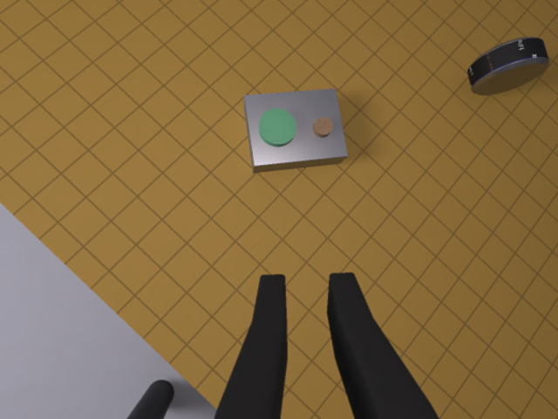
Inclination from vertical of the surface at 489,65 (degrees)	23
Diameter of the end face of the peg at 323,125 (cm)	2.2
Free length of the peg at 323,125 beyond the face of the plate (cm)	0.9
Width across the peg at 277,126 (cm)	4.4
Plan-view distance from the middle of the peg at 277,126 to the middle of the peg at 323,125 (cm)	5.4
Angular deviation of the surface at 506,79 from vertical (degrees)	0
